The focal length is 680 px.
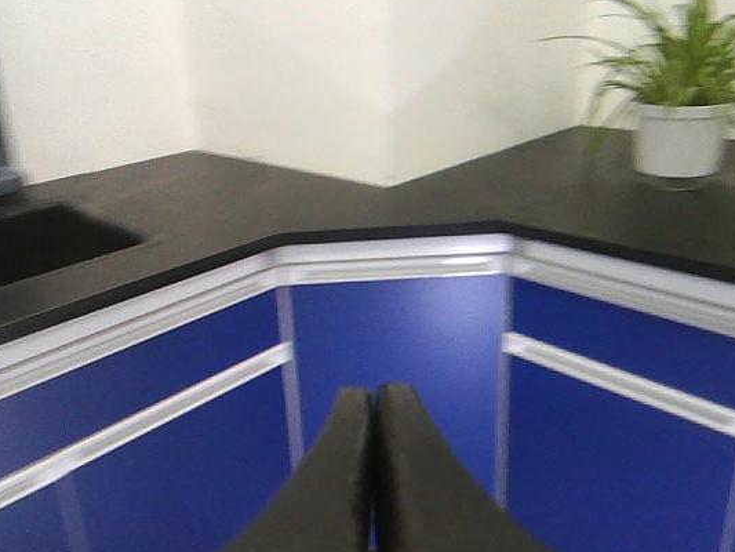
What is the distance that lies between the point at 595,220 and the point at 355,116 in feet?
1.605

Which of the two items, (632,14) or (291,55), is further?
(632,14)

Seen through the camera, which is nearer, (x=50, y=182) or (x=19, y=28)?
(x=19, y=28)

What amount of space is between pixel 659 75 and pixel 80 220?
107.3cm

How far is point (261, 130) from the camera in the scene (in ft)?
4.824

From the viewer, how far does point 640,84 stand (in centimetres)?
121.7

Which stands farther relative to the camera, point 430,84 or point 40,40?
point 40,40

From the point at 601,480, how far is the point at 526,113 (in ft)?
2.681

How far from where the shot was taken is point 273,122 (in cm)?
143.5

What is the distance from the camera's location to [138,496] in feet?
3.207

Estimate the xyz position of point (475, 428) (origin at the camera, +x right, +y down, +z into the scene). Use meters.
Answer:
(0.195, 0.275, 1.220)

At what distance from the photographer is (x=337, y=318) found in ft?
3.662

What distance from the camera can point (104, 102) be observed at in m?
1.509

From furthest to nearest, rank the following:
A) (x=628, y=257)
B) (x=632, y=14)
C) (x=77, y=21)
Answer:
1. (x=632, y=14)
2. (x=77, y=21)
3. (x=628, y=257)

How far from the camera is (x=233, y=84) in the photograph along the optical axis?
1.492 m

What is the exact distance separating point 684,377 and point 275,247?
0.632 meters

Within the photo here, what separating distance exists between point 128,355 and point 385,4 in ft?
2.322

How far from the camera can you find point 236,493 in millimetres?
1096

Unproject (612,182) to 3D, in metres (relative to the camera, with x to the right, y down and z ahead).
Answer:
(0.443, -0.168, 1.205)

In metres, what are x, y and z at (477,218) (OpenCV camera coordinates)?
(0.177, -0.092, 1.067)

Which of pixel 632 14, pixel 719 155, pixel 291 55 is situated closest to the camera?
pixel 719 155

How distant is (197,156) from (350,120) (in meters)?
0.515

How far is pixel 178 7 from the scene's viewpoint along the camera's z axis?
1.551 metres
